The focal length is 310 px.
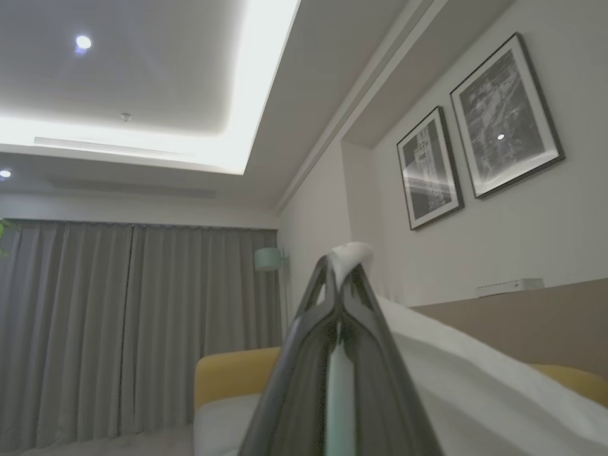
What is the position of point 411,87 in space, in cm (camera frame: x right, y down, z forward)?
(65.3, -86.1, 185.0)

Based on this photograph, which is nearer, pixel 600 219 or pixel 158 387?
pixel 600 219

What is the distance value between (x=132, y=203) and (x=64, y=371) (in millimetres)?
1747

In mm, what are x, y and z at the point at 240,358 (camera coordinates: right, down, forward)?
(-532, 1105, 2636)

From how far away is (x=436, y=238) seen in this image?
5.558 feet

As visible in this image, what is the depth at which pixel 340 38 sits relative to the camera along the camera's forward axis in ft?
6.00

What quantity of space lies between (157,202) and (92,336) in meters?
1.51

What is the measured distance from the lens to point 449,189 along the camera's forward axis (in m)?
1.59

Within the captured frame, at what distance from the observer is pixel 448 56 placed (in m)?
1.64

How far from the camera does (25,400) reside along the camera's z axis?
275.7 cm

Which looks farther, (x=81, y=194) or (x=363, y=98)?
(x=81, y=194)

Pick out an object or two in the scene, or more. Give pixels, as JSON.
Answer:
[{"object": "garment", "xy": [470, 392]}]

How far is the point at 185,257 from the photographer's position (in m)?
3.62

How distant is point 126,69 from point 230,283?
2.30 meters

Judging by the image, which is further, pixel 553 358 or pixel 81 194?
pixel 81 194

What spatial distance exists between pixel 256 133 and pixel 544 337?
2325 millimetres

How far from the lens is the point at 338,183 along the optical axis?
2.35m

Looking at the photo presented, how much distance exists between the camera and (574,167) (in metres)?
1.03
